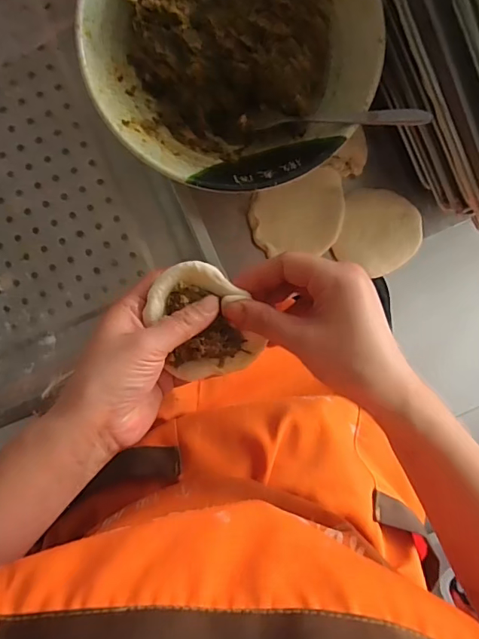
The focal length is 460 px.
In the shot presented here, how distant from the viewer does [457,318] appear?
1.260 meters

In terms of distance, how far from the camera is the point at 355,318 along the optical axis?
270 millimetres

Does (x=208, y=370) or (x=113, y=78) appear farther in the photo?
(x=113, y=78)

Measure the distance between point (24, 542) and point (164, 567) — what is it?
0.109 meters

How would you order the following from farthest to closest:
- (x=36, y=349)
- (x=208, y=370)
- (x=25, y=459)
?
(x=36, y=349), (x=208, y=370), (x=25, y=459)

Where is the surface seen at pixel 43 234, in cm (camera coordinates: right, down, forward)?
(-17.0, -7.4, 39.9)

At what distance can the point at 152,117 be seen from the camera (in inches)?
14.60

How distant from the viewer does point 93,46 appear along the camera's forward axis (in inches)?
13.29

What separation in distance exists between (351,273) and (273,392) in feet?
0.716

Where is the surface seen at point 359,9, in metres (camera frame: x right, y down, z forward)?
(0.091, -0.234, 0.354)

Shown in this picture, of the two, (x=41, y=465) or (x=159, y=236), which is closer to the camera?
(x=41, y=465)

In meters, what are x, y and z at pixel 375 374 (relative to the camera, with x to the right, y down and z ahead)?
(0.079, 0.032, 0.271)

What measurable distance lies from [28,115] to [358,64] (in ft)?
0.904

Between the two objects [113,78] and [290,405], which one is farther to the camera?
[290,405]

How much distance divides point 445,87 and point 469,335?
104.4 cm

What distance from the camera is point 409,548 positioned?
39.8cm

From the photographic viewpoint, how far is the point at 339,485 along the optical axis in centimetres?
38.1

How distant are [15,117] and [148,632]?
1.300ft

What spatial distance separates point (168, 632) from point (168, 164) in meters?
0.289

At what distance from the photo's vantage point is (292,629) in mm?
189

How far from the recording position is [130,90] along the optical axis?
0.365m

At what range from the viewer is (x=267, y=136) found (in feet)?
1.278

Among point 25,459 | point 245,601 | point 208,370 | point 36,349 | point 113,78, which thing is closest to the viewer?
point 245,601
